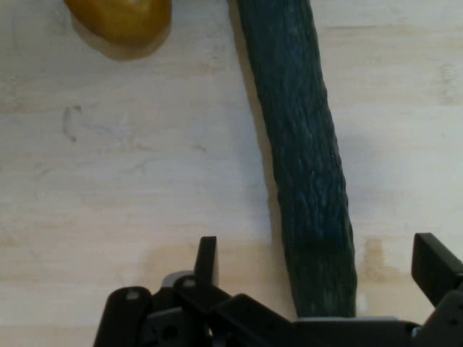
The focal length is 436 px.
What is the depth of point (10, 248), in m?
0.24
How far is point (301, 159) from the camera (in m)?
0.21
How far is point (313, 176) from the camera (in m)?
0.20
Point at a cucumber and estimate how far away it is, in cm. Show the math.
Position in the image: (304, 159)
Edge pixels: (273, 162), (337, 150)
Apparent size = √((337 - 273)² + (162 - 150)²) = 65 px
True size ≈ 3.1 cm
Depth = focal length · true size / apparent size = 436 · 3.1 / 65 = 20.8 cm
